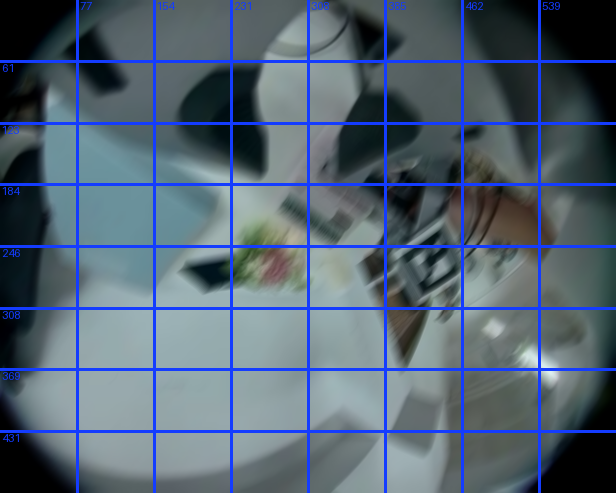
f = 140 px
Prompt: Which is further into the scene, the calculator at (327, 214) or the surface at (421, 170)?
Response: calculator at (327, 214)

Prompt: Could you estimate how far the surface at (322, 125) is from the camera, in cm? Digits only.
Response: 15.4

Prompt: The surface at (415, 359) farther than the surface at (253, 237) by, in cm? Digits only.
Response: 62.5

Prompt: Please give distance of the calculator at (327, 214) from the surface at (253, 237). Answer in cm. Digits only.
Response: 14.2

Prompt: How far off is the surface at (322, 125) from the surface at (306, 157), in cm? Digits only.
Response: 4.7

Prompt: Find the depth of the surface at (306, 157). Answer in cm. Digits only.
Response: 17.8

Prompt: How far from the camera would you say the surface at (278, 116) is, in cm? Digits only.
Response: 13.5

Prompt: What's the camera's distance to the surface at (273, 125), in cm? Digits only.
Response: 14.3

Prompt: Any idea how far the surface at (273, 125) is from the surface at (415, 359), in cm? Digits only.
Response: 167.4

